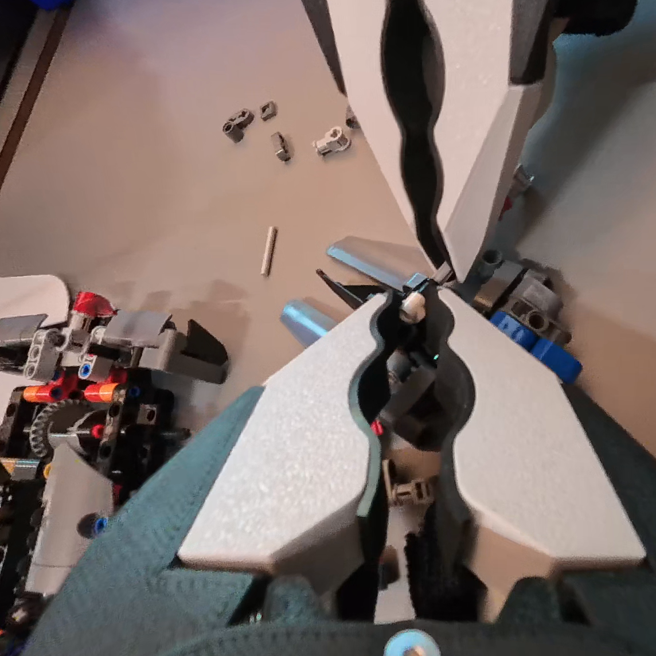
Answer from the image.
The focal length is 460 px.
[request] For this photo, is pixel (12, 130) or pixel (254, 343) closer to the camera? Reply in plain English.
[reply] Of pixel (12, 130) and pixel (254, 343), nearest the camera position is pixel (254, 343).
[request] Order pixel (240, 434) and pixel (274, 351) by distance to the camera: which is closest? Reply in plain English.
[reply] In this photo, of pixel (240, 434) and pixel (274, 351), the one closer to the camera is pixel (240, 434).
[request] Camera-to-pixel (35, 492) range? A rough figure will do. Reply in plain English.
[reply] From where the picture was taken, pixel (35, 492) is about 21 cm away.
